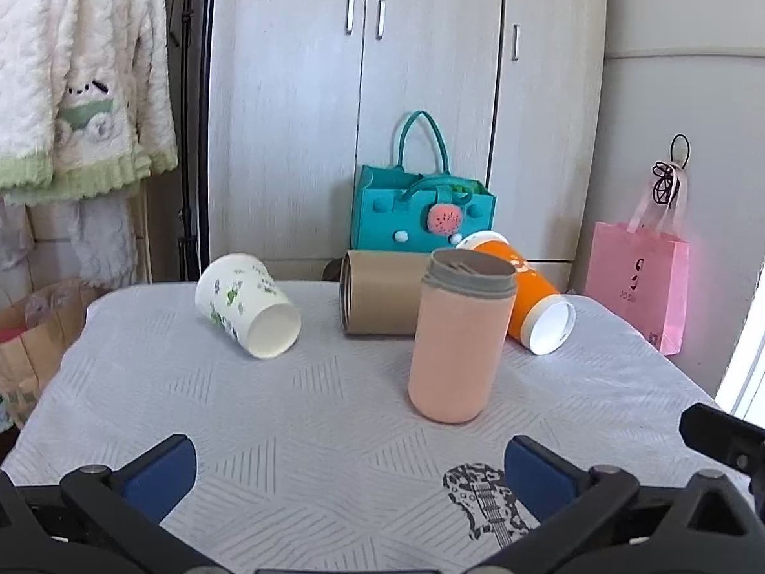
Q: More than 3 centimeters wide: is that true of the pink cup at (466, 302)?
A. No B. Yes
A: B
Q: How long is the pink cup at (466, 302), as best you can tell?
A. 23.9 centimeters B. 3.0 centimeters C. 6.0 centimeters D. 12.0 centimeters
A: D
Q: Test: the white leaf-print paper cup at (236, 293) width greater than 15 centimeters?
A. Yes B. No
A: B
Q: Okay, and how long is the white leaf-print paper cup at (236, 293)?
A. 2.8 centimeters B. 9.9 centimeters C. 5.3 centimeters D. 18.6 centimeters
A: B
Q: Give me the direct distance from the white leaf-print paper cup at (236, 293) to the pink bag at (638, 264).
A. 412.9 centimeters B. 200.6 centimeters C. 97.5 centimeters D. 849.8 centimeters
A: C
